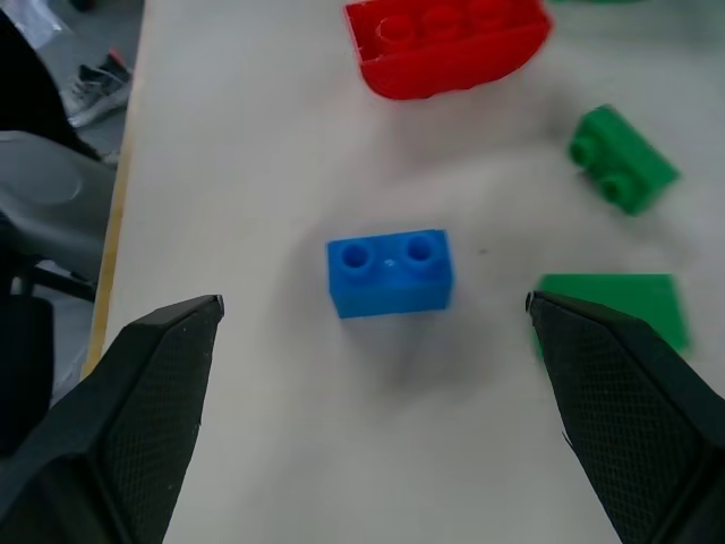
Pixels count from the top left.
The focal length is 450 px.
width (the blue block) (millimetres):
30
